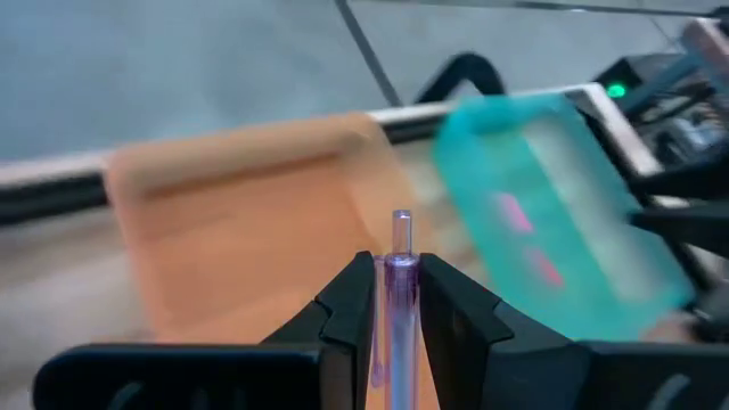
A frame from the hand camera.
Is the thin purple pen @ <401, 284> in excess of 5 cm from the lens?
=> Yes.
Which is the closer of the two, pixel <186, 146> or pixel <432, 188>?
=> pixel <186, 146>
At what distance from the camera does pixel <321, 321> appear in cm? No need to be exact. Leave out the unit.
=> 7
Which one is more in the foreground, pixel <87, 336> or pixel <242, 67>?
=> pixel <87, 336>
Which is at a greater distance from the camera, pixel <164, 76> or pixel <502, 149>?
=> pixel <164, 76>
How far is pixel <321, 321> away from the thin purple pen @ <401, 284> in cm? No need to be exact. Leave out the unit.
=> 4
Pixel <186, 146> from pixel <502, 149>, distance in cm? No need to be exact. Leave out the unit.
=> 36
